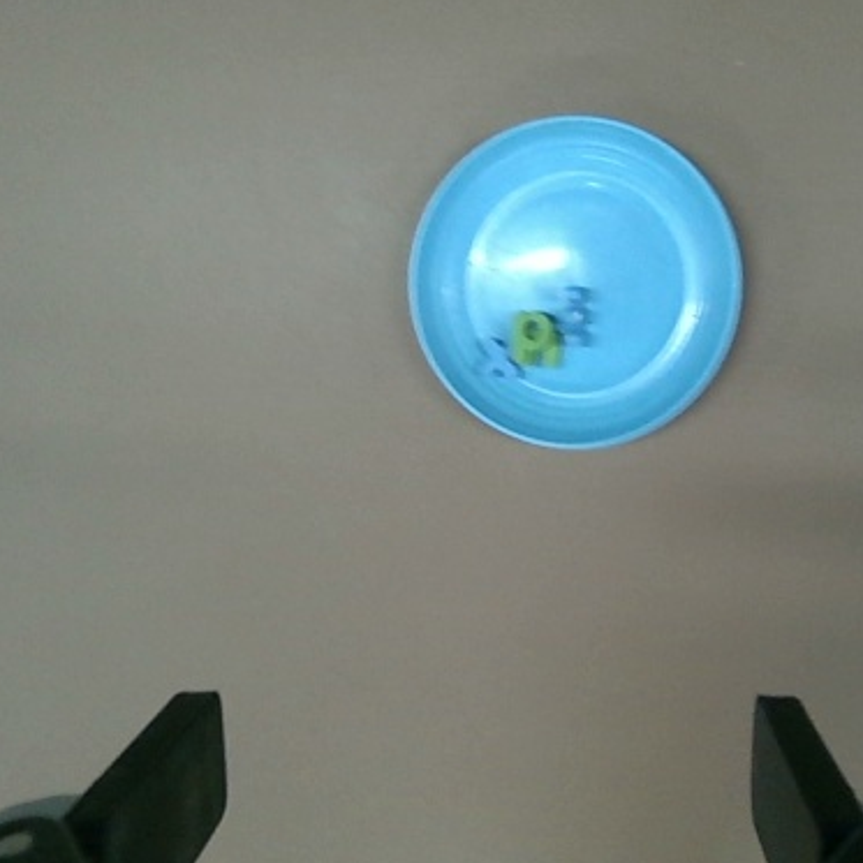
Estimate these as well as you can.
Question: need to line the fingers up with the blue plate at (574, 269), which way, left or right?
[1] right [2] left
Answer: [1]

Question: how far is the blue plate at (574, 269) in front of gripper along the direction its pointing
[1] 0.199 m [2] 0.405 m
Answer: [2]

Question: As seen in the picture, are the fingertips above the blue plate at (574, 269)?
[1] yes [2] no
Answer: [2]

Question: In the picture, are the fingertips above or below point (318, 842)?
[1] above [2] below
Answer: [1]

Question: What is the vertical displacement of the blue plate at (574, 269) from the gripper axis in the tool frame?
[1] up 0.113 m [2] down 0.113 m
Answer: [1]

